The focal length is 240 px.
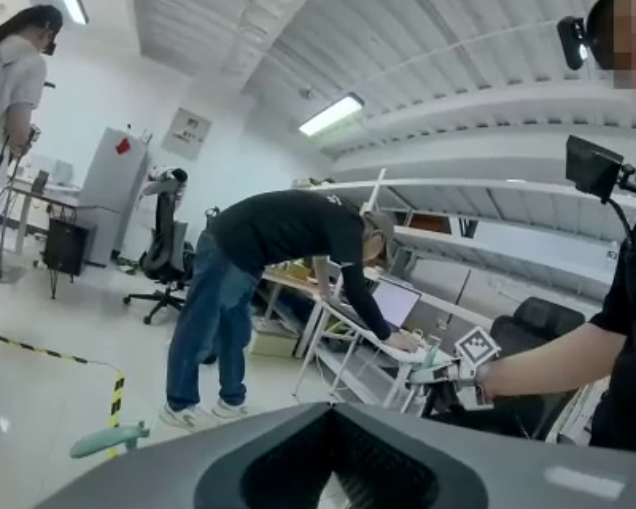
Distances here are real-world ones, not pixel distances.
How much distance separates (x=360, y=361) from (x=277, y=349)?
32.38 inches

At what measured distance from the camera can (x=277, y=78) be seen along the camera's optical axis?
301.8 centimetres

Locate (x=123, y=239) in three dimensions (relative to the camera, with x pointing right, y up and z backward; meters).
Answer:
(-2.698, 0.286, -2.866)

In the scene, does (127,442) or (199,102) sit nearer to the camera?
(127,442)

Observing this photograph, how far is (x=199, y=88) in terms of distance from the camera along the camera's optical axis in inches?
118.03

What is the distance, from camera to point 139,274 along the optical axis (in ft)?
9.18

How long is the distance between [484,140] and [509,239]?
1527mm

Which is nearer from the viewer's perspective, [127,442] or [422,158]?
[127,442]

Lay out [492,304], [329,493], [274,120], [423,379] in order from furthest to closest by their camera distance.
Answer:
[274,120] > [492,304] > [329,493] > [423,379]

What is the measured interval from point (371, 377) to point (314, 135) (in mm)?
3969

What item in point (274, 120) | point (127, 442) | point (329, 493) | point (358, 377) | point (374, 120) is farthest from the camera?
point (274, 120)

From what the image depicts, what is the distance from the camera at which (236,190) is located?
3.58 meters

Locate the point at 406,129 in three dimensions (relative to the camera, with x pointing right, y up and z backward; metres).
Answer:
(1.186, 1.746, -3.074)

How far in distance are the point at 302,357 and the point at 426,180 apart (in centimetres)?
202.5

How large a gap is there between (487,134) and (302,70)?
2.29m

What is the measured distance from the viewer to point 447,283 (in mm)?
3286

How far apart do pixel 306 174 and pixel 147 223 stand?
8.738 feet

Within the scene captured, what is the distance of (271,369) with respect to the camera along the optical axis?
1862 mm

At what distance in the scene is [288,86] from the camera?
10.290 feet

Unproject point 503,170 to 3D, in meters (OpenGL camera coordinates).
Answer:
(2.012, 0.985, -2.226)

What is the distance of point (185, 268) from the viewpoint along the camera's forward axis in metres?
1.95

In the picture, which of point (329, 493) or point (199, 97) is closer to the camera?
point (329, 493)

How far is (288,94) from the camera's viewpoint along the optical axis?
3.32 meters
